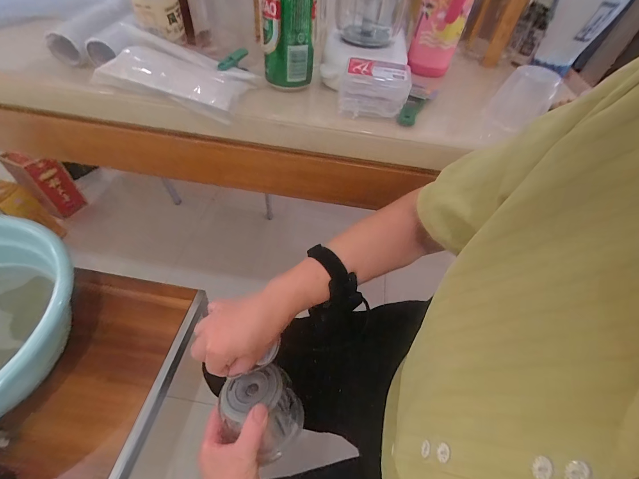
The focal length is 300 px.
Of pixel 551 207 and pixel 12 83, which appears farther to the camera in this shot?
pixel 12 83

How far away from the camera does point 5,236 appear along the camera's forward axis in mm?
488

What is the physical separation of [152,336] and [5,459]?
21.6cm

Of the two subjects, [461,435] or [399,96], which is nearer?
[461,435]

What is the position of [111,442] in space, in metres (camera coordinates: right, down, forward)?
(-0.297, 0.291, 0.424)

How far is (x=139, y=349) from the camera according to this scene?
0.50 metres

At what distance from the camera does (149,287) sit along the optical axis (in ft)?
1.91

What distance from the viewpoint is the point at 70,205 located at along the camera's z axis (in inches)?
45.43

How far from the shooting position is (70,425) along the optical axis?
1.425 feet

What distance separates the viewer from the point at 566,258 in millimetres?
184

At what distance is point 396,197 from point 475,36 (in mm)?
395

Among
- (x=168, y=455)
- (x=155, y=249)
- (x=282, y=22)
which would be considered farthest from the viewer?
(x=155, y=249)

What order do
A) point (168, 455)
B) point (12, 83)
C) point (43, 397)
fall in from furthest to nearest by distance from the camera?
1. point (168, 455)
2. point (43, 397)
3. point (12, 83)

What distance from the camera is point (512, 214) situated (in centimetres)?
20.4

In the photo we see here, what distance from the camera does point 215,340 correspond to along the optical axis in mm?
313

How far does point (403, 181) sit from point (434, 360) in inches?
9.54

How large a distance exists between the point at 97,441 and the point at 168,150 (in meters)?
0.43

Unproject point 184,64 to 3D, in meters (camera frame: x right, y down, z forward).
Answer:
(-0.169, -0.218, 0.369)

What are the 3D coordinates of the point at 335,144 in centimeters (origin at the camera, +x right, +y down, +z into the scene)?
(2.0, -12.1, 37.5)

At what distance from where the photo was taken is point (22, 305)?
482 millimetres

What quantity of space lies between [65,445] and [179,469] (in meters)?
0.50

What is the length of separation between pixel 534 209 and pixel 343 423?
36.7cm

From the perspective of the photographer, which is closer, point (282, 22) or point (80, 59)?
point (282, 22)
